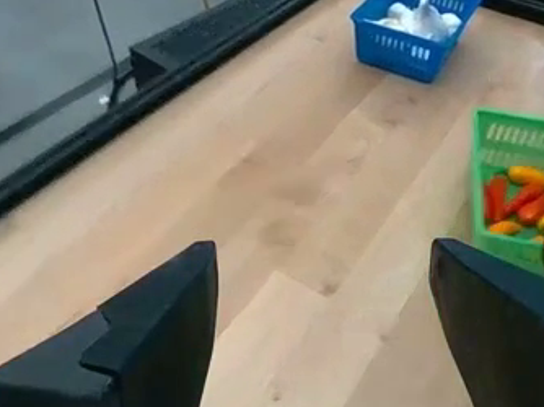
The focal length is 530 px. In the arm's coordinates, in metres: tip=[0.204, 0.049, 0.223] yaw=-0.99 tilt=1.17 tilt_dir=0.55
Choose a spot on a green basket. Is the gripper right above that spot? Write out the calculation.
Green basket: at (530, 189)
Spot straight below the gripper: below the image
Offset right in the image ≈ 0.222 m
Offset up in the image ≈ 0.255 m
Image right, in the arm's axes = (cos(yaw), sin(yaw)) = (cos(-0.99), sin(-0.99)) = (0.549, -0.836)
Image up, in the arm's axes = (-sin(yaw), cos(yaw)) = (0.836, 0.549)
Move = offset right * image right + offset up * image up = 0.222 * (0.549, -0.836) + 0.255 * (0.836, 0.549) = (0.335, -0.046) m
Goal = tip + move = (0.204, 0.049) + (0.335, -0.046) = (0.539, 0.003) m
Distance to move = sqrt(0.335^2 + (-0.046)^2) = 0.338 m
Lined up (within 0.02 m)? 0.338 >= 0.02, so no
